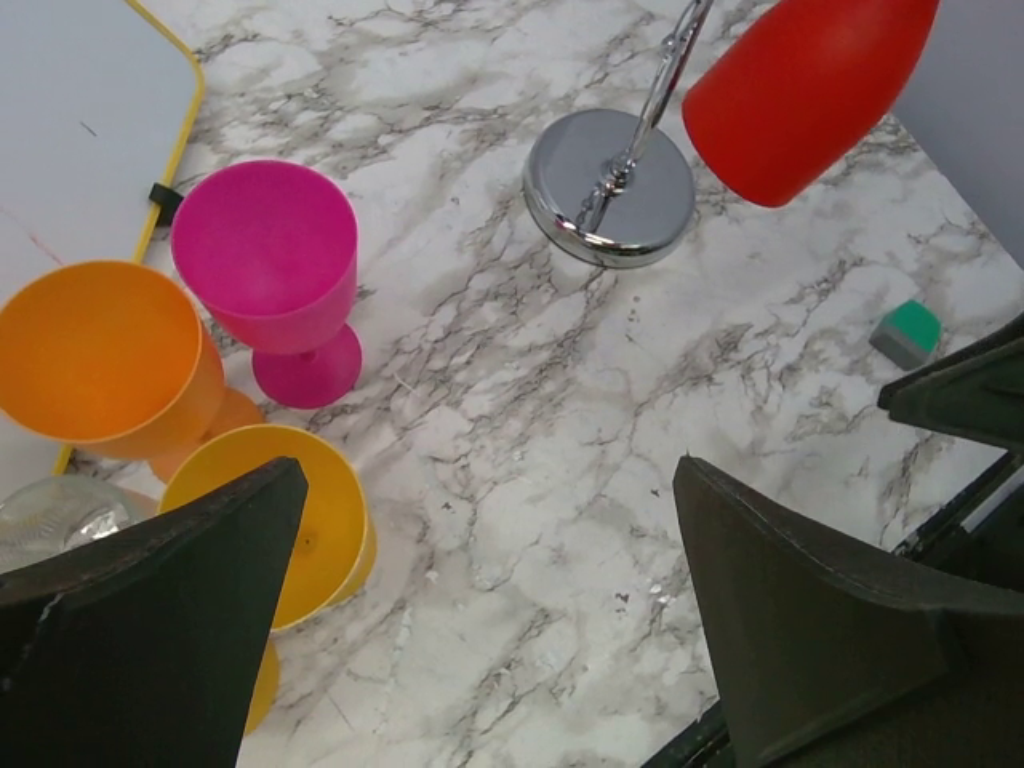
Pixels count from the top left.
the small green block width (real) ... 4.8 centimeters
nearer item, the small green block vs the pink goblet ... The pink goblet
camera range to the yellow cup at (336, 543) ... 40.3 centimeters
